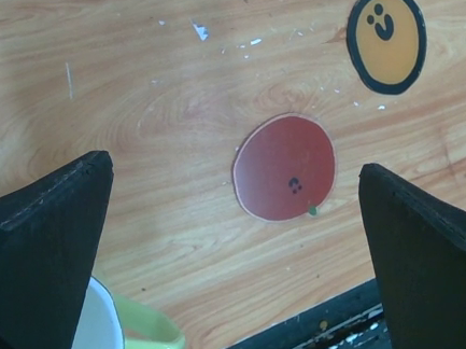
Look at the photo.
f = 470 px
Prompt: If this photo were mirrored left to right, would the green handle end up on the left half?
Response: no

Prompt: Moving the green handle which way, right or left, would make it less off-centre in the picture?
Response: right

